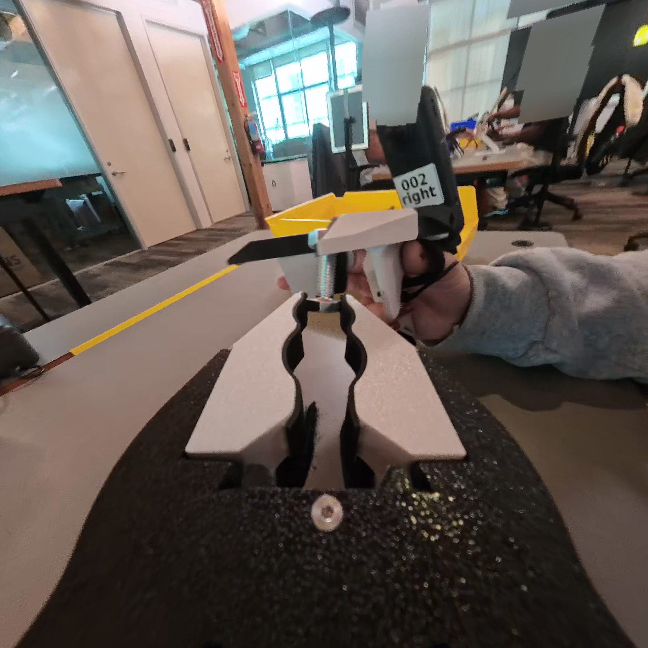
1. what depth is the surface at 635,489 at
No need to be exact.
About 6in
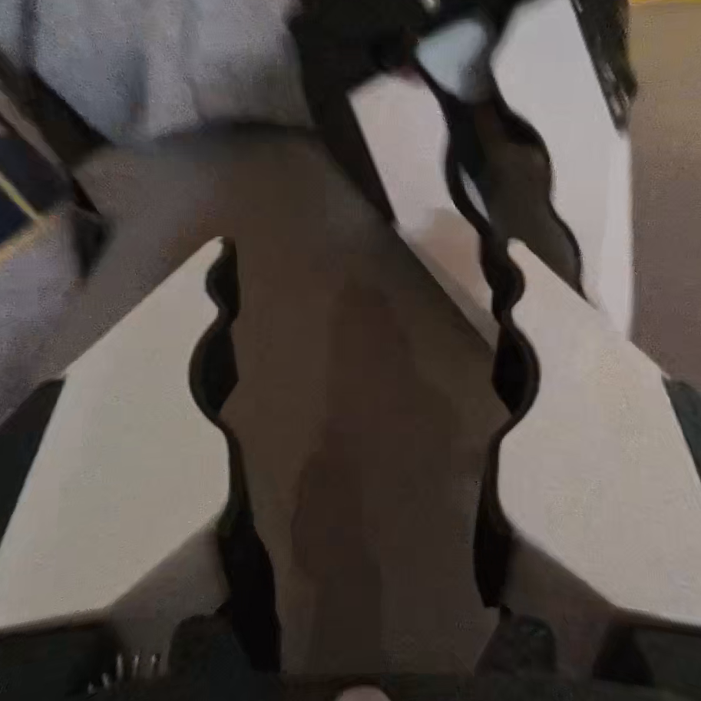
2. what depth is the surface at 203,181 at
No need to be exact.
About 11in
